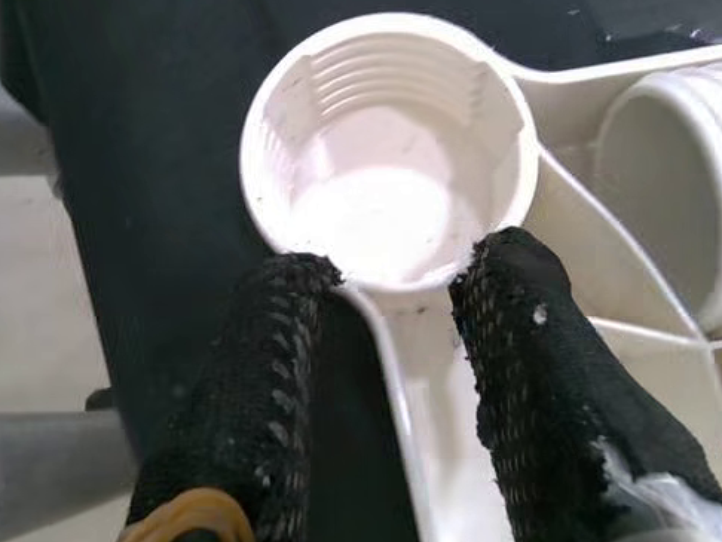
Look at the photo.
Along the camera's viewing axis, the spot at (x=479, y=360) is 3.3 inches out.
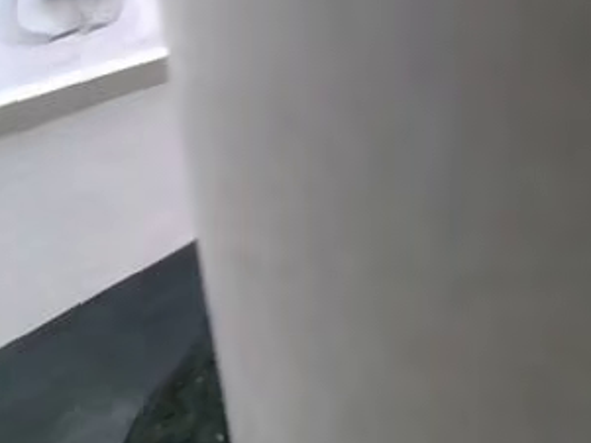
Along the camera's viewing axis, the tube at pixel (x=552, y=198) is 1.8 inches out.
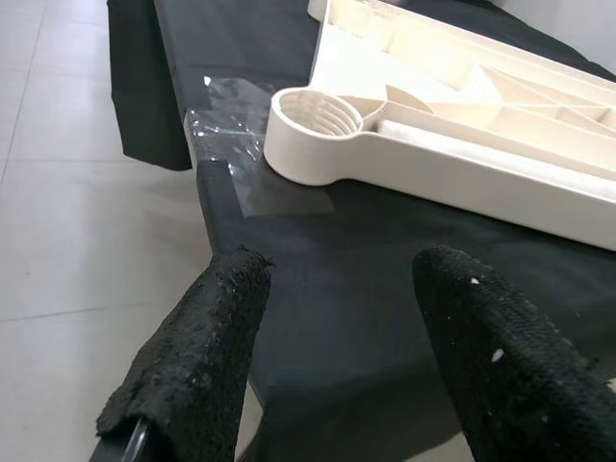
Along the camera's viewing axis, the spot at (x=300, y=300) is 6.5 inches out.
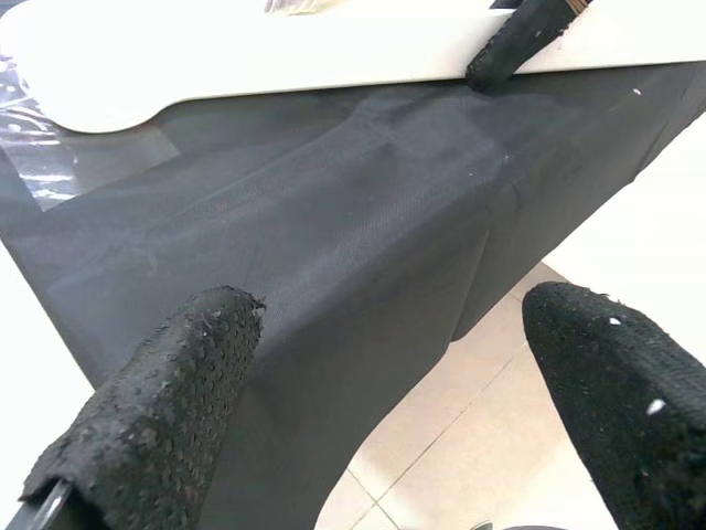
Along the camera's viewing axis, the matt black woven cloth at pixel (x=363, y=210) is 7.8 inches out.
